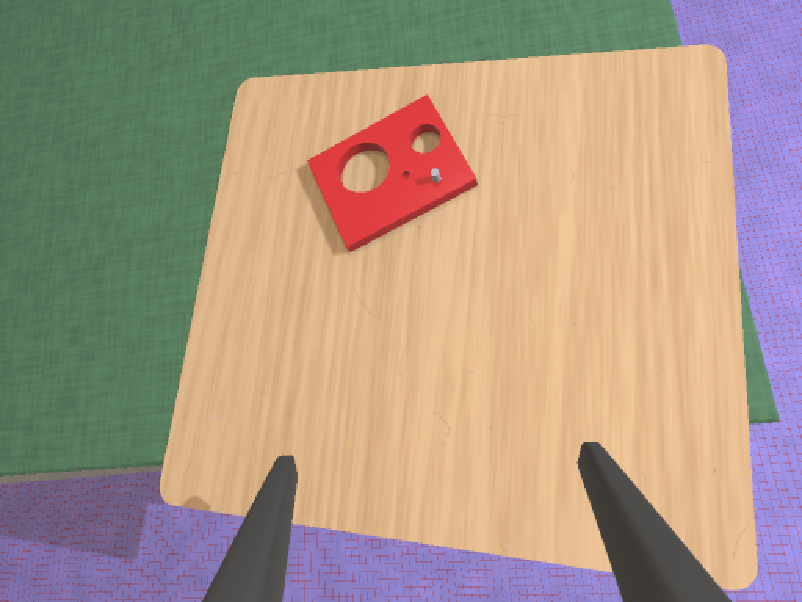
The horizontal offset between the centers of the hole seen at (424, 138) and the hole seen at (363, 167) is 4 cm.
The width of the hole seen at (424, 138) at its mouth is 2 cm.
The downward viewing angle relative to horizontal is 70 deg.
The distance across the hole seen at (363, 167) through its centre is 3 cm.
